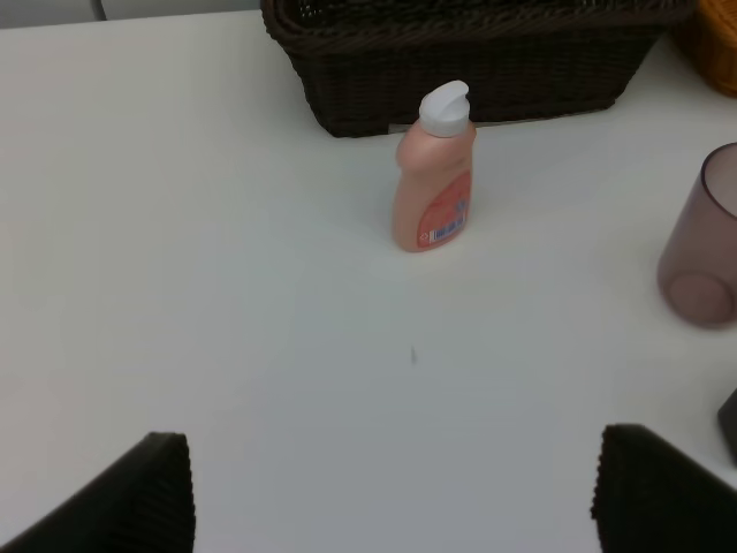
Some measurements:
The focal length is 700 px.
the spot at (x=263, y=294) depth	46.6 cm
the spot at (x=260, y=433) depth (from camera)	40.3 cm
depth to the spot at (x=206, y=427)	40.6 cm
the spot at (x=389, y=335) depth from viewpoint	44.7 cm
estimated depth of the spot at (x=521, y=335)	44.7 cm
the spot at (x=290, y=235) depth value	50.0 cm
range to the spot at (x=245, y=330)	44.8 cm
